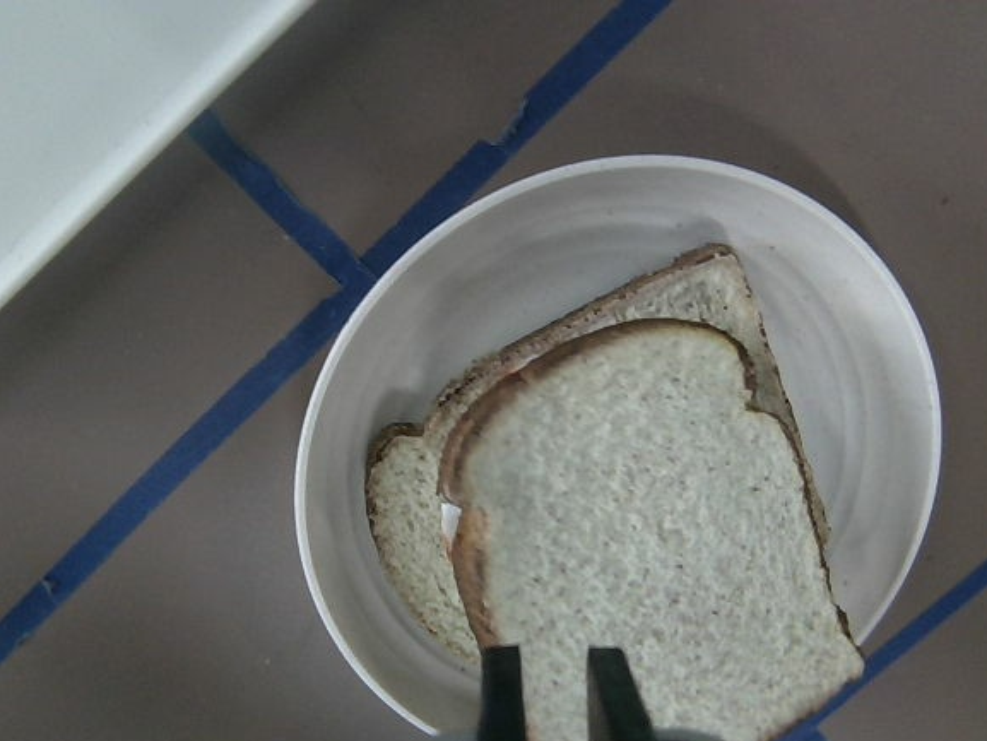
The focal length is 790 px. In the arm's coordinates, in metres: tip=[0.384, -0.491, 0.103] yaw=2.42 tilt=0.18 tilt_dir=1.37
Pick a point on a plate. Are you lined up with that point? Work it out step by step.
Plate: at (556, 238)
Going straight down, the gripper lands at: (518, 569)
Gap right in the picture ≈ 0.014 m
Gap up in the picture ≈ 0.088 m
Picture right, in the arm's axes = (cos(yaw), sin(yaw)) = (cos(2.42), sin(2.42)) = (-0.751, 0.661)
Picture up, in the arm's axes = (-sin(yaw), cos(yaw)) = (-0.661, -0.751)
Move = gap right × picture right + gap up × picture up = 0.014 × (-0.751, 0.661) + 0.088 × (-0.661, -0.751) = (-0.069, -0.057) m
Target = tip + move = (0.384, -0.491) + (-0.069, -0.057) = (0.315, -0.548) m
Distance to move = √((-0.069)² + (-0.057)²) = 0.089 m
Lined up (within 0.02 m)? 0.089 ≥ 0.02, so no
